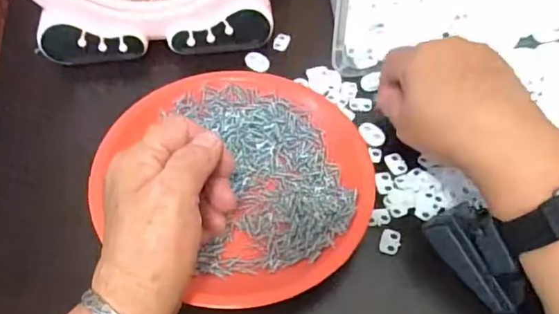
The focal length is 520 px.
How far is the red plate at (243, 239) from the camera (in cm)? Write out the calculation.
Edge pixels: (87, 189), (376, 189)
True span ≈ 21.1 cm
Span in the image = 376 - 87 = 289 px
Distance from the camera = focal length * true span / span in the image = 520 * 21.1 / 289 = 38.0 cm
